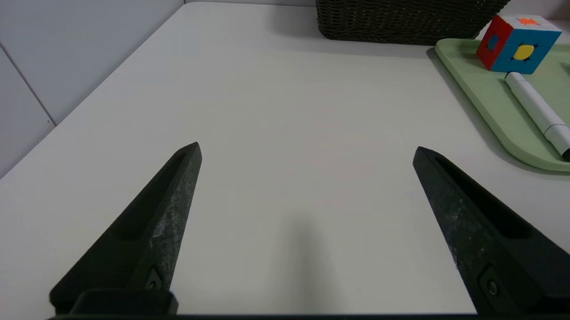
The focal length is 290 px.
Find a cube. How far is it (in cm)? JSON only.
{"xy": [521, 36], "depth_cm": 33.9}
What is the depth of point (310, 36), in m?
0.451
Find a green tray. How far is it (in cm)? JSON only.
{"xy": [523, 140], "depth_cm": 27.3}
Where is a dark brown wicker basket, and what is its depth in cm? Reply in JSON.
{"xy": [394, 21], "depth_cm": 40.5}
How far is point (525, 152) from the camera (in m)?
0.248
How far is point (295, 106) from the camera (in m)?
0.312
